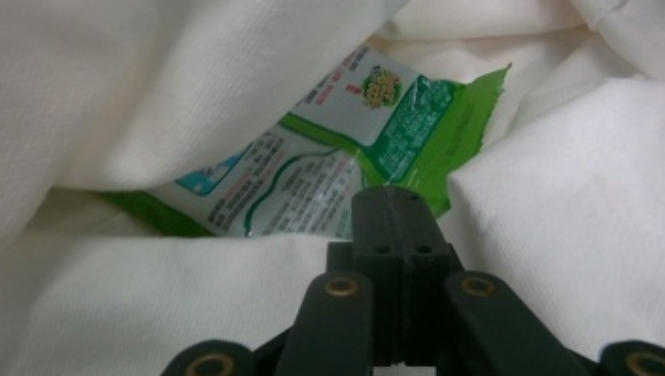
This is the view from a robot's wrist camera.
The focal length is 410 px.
- From where the camera is, is point x=647, y=4 the more distant one compared to the packet at x=322, y=174?
- yes
- please estimate depth for point x=630, y=21
- Approximately 0.160 metres.
- What's the camera's distance to point x=562, y=48?
- It's roughly 0.182 metres from the lens.
- How far off is point x=414, y=263 from the packet at x=322, y=174?
- The distance is about 0.069 metres.
